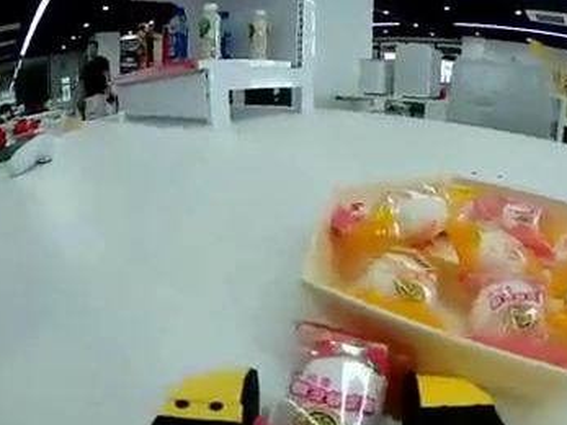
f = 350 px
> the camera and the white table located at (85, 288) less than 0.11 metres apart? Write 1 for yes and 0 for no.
0
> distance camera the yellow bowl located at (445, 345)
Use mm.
about 98 millimetres
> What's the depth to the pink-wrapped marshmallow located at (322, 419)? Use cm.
about 8.5 centimetres
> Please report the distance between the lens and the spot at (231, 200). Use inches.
about 13.1 inches
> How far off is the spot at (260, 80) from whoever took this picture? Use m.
about 0.908 metres
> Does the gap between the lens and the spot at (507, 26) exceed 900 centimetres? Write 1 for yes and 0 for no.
0
